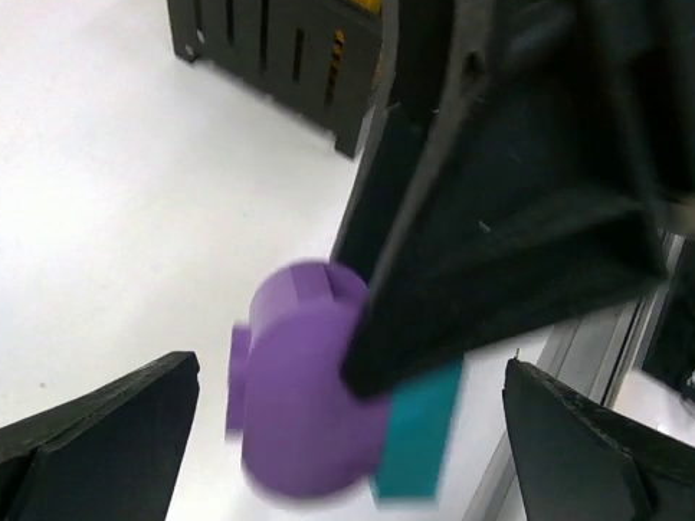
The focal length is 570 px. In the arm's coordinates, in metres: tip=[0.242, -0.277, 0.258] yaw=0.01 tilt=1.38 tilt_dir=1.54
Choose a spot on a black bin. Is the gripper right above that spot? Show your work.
Black bin: at (269, 17)
Spot straight below the gripper: (346, 370)
Gap right in the image ≈ -0.045 m
Gap up in the image ≈ 0.321 m
Image right, in the arm's axes = (cos(yaw), sin(yaw)) = (cos(0.01), sin(0.01)) = (1.000, 0.010)
Image up, in the arm's axes = (-sin(yaw), cos(yaw)) = (-0.010, 1.000)
Move = gap right * image right + gap up * image up = -0.045 * (1.000, 0.010) + 0.321 * (-0.010, 1.000) = (-0.048, 0.321) m
Target = tip + move = (0.242, -0.277) + (-0.048, 0.321) = (0.194, 0.044) m
Length of the move = sqrt((-0.048)^2 + 0.321^2) = 0.325 m
Lined up (within 0.02 m)? 0.325 >= 0.02, so no
